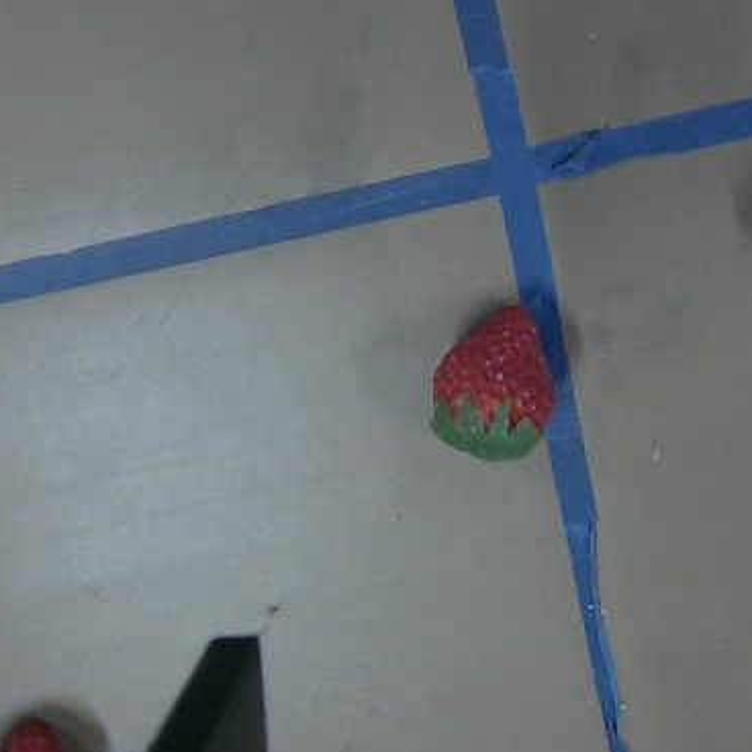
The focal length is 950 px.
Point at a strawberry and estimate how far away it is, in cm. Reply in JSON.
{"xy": [495, 395], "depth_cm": 22.8}
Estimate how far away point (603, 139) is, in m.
0.242
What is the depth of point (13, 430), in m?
0.261
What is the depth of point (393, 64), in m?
0.237
